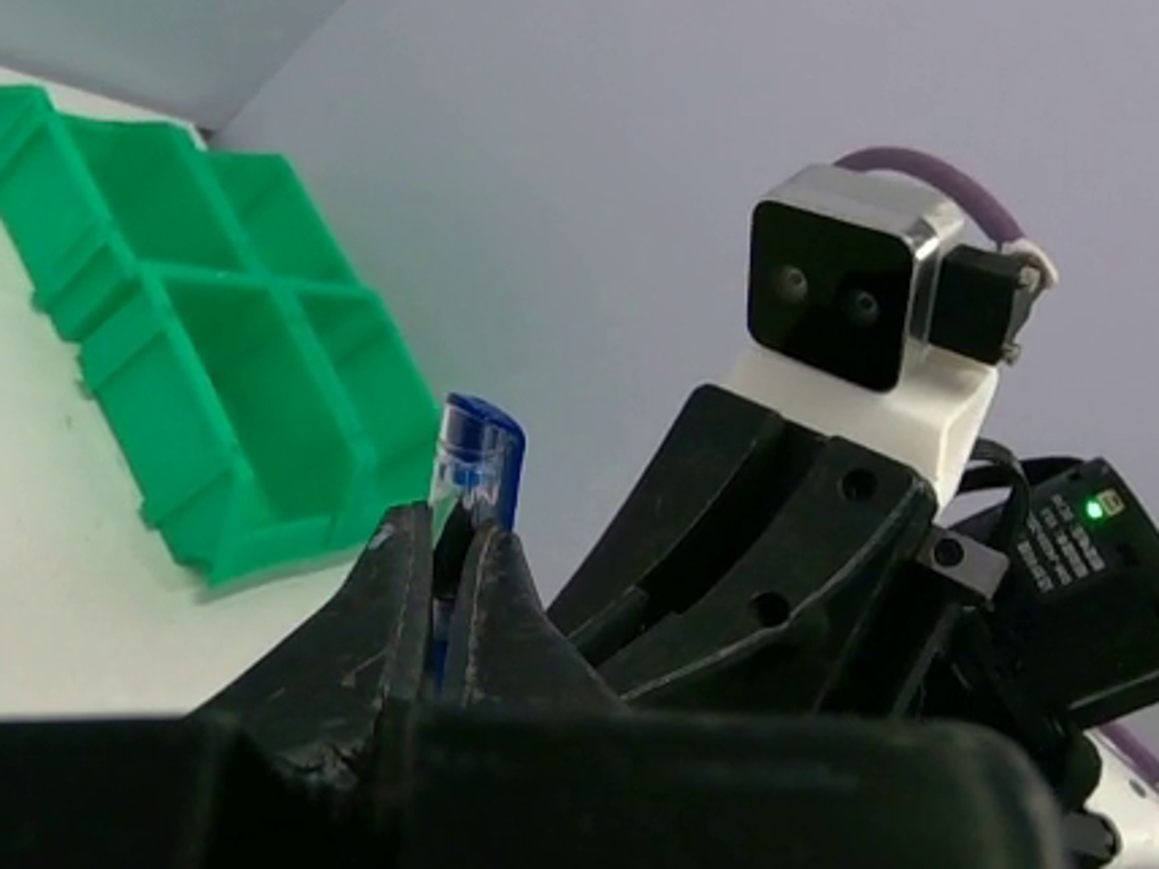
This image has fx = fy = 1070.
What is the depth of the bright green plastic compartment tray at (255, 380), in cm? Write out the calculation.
Physical span ≈ 32.5 cm
Opposite edges: (118, 122), (335, 549)
Apparent span = √((335 - 118)² + (549 - 122)²) = 479 px
Depth = focal length × physical span / apparent span = 1070 × 32.5 / 479 = 72.6 cm
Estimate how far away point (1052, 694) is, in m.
0.270
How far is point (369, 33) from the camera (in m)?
0.890
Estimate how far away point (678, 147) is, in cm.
77.8
